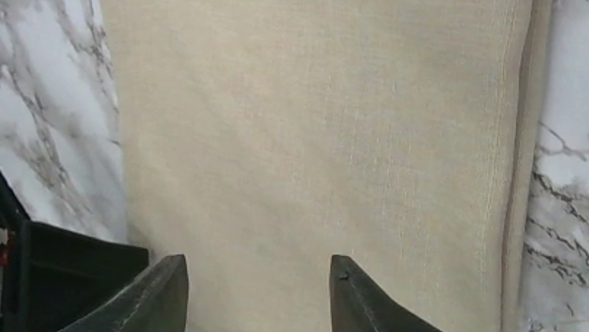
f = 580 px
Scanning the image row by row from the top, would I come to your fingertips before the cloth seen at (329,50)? no
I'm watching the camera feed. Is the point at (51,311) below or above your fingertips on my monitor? below
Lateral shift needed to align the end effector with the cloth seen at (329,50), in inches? 1.1 in to the right
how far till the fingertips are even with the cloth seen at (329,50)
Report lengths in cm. 13.3 cm
